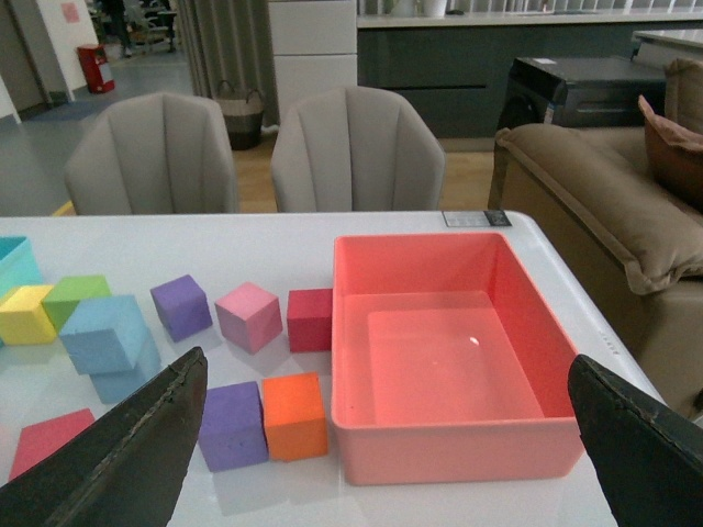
Which horizontal and vertical shift centers the end effector on the orange cube at (293, 411)?
Left: 6.6 cm, down: 26.9 cm
What left-right shift would put the TCP in line with the purple cube at (231, 438)?
Left: 12.5 cm
